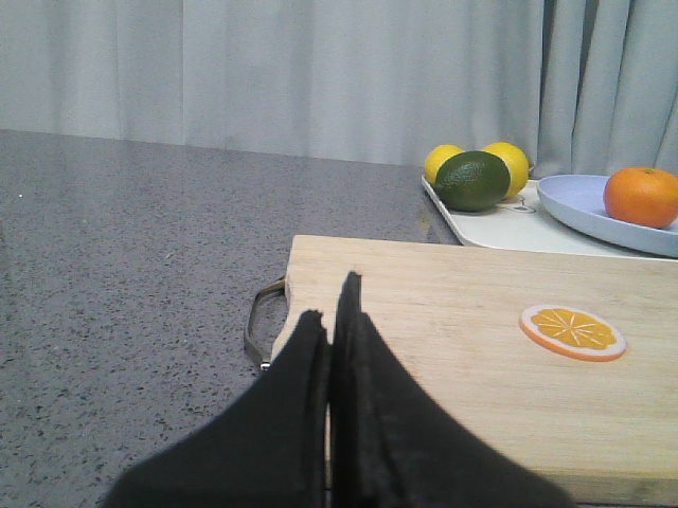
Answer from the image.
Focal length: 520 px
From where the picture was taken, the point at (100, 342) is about 11.2in away.
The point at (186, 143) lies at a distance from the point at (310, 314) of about 27.1in.
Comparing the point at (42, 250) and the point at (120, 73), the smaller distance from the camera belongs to the point at (42, 250).
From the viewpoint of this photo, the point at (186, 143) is 29.9in away.
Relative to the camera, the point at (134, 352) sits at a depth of 11.0in.
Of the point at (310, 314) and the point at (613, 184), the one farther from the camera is the point at (613, 184).
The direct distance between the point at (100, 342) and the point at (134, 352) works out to 0.9in.
